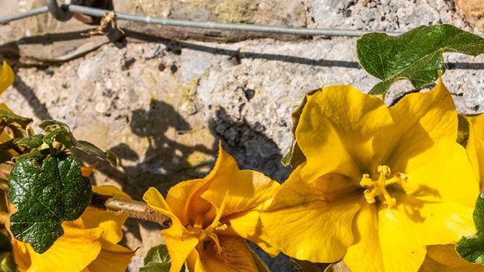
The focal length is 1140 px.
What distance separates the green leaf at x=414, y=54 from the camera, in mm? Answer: 338 mm
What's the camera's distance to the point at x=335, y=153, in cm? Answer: 32.1 cm
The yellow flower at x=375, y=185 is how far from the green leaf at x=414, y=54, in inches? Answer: 1.7 in
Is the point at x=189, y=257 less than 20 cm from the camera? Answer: No
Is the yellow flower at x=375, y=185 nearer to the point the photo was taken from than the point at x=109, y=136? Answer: Yes
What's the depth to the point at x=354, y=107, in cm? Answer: 31.5 cm
